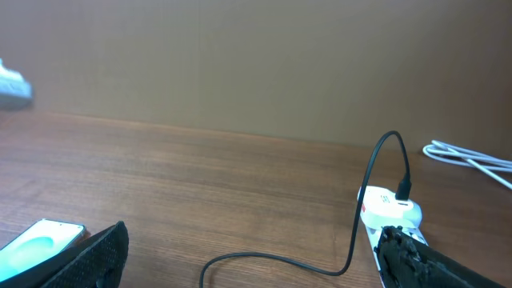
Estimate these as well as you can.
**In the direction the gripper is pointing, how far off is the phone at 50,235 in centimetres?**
approximately 16.6 cm

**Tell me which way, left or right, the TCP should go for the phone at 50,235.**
left

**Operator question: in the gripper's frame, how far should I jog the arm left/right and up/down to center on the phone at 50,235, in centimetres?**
24.9 cm left and 16.3 cm down

